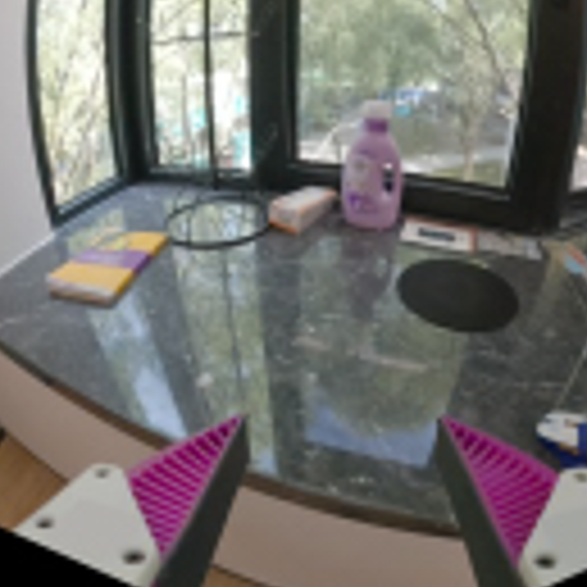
Compare the depth of the yellow sponge at (97,279) and the purple bottle at (370,179); which is closer to the camera? The yellow sponge, by the look of it.
How far off is point (147,298) from whoever took this picture (centimeters)? That's 65.8 centimeters.
depth from camera for the round black mat at (457,293)
Answer in centimeters. The camera is 64.0 centimeters from the round black mat at (457,293).
what depth is point (284,416) at
Answer in centimeters. Its depth is about 45.1 centimeters.
Let me know the depth of point (461,70). Answer in centimeters. 71.4 centimeters, roughly.
If you measured from the camera, how much farther would point (134,84) be than point (543,557) (centimeters)? Estimated 94.3 centimeters.
For this image, determine the depth of point (266,361). Answer in centimeters. I'd estimate 52.8 centimeters.
